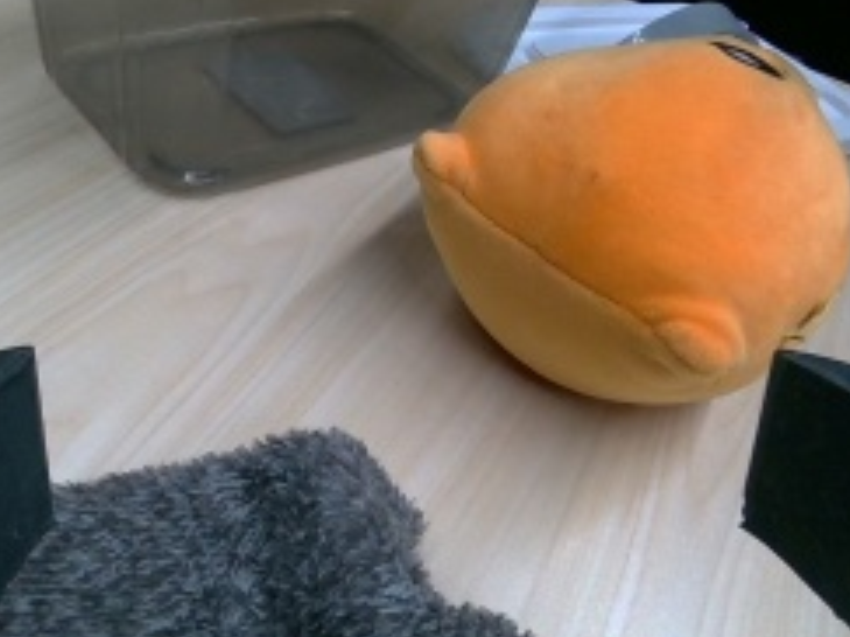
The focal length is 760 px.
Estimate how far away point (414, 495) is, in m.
0.224
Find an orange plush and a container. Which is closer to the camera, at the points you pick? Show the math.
Orange plush: at (634, 173), depth ≈ 20.7 cm
Container: at (274, 36), depth ≈ 27.1 cm
Comparison: 20.7 < 27.1
Closer: orange plush
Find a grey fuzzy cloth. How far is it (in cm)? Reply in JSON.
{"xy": [222, 614], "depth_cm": 17.1}
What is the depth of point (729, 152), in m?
0.211
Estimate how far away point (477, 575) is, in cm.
20.9
